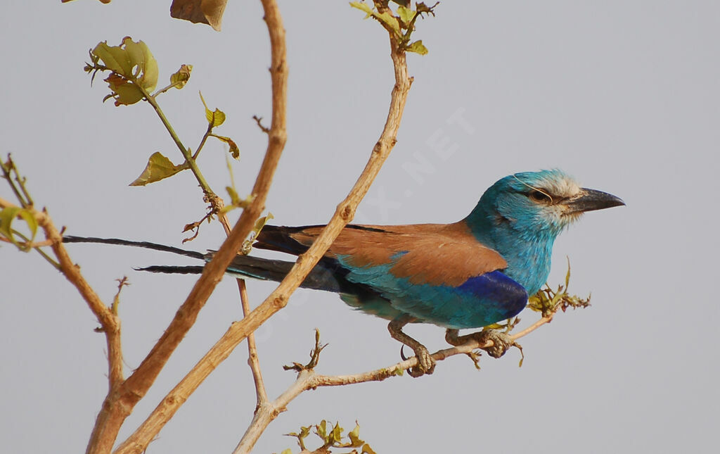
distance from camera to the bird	28.9 inches
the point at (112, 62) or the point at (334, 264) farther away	the point at (334, 264)
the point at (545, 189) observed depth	30.5 inches
